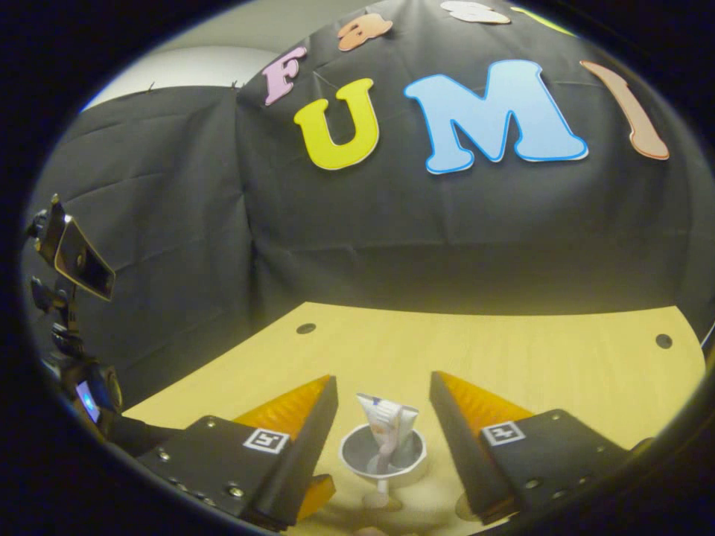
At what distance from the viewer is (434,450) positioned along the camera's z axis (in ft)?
0.647

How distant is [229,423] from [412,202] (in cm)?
58.2

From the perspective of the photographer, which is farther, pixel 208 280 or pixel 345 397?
pixel 208 280

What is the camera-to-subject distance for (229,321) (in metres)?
0.870

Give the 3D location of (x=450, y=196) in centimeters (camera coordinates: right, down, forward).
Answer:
(20.5, -18.3, 48.8)

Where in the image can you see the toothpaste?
(386, 418)

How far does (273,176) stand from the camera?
79.8 centimetres

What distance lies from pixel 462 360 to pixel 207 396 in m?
0.503

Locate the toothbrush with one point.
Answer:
(384,454)

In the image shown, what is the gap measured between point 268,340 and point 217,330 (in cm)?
41.7

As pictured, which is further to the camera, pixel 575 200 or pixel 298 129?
pixel 298 129

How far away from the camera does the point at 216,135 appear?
0.738m

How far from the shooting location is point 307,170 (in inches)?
27.91

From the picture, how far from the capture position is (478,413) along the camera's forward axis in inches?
3.16

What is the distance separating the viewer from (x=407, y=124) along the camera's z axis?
48.9 cm

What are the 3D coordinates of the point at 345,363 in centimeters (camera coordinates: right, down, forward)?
(-2.5, 20.8, 42.8)

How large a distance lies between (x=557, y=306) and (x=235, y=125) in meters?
1.375

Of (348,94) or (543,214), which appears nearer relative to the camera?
(543,214)

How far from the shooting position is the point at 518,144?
0.330m
